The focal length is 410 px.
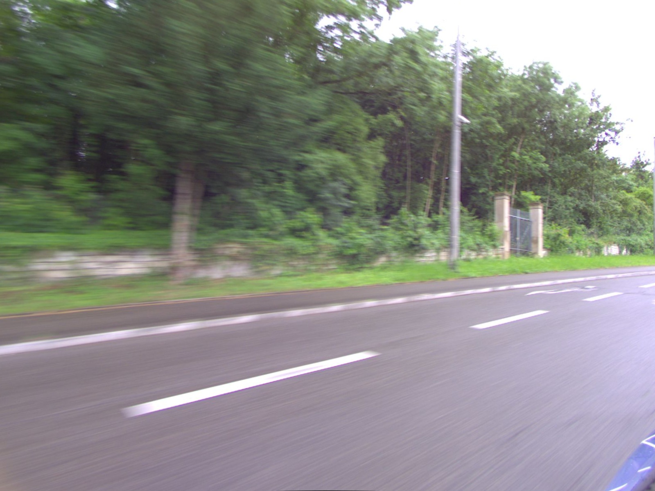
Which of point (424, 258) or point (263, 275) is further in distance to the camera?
point (424, 258)

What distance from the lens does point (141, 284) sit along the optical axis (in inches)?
392

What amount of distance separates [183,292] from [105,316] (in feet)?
8.05

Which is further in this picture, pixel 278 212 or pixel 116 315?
pixel 278 212

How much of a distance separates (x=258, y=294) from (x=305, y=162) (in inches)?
328

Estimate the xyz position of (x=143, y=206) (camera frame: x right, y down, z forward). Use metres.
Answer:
(-6.53, -1.34, 14.43)

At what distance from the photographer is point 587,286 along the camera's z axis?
14972 mm

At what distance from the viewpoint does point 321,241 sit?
14.5 metres

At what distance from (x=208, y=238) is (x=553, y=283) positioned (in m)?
12.7

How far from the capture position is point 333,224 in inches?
703

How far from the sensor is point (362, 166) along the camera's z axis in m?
18.1

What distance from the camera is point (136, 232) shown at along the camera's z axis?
1103 centimetres

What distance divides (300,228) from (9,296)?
8.28 metres

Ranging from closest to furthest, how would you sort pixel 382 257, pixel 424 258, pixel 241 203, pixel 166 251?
pixel 166 251 < pixel 241 203 < pixel 382 257 < pixel 424 258

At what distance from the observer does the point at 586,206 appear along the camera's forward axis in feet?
127

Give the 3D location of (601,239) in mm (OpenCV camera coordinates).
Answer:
(22270, -449, 33020)

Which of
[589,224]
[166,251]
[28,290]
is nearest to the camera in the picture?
[28,290]

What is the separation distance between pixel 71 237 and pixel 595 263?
26617 mm

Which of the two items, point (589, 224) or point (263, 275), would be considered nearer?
point (263, 275)

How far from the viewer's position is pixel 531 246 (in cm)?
2666

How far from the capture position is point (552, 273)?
19090mm

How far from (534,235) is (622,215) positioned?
24.9 metres

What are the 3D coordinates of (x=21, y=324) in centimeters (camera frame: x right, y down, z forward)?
(-500, 125, 667)
